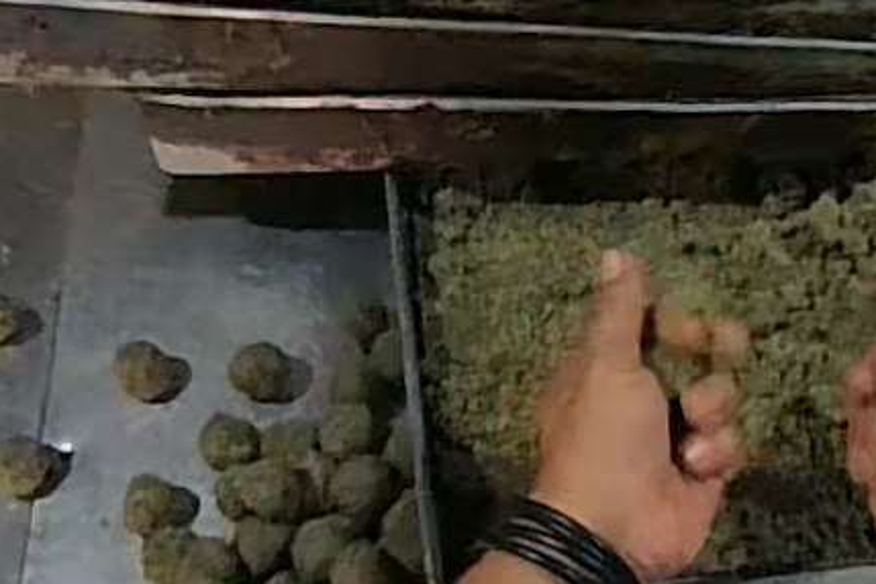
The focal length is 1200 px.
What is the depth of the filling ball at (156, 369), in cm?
66.2
